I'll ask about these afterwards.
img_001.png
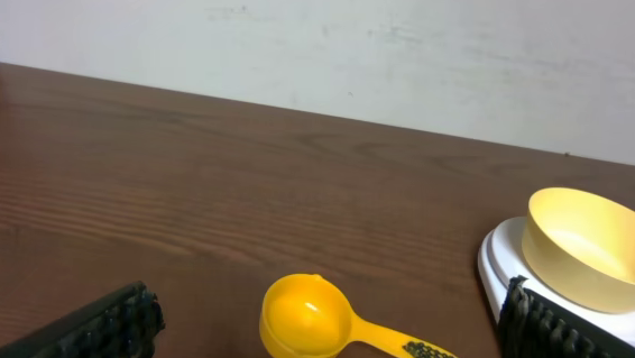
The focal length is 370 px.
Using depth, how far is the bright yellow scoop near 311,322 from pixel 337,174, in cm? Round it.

My estimate is 23 centimeters.

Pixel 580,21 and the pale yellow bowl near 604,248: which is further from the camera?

I'd go with pixel 580,21.

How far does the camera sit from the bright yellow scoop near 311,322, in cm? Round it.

Around 27 centimeters.

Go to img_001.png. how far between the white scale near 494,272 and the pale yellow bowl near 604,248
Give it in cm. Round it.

Around 11 centimeters, point to point.

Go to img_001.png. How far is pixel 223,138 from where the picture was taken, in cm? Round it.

Roughly 50 centimeters from the viewpoint.

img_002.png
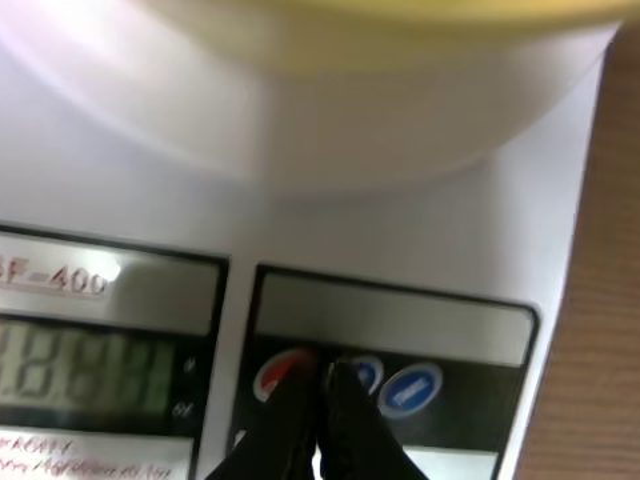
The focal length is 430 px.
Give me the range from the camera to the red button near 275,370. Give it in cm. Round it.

Approximately 9 centimeters.

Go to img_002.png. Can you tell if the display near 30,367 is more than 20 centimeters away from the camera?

no

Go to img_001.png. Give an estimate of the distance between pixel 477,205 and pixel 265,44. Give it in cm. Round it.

Around 39 centimeters, point to point.

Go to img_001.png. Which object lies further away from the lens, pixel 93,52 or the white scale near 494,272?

The farther one is pixel 93,52.

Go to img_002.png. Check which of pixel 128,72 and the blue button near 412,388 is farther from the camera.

The blue button near 412,388 is further away.

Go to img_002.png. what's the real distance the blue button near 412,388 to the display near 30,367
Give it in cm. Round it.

Best guess: 8 centimeters.

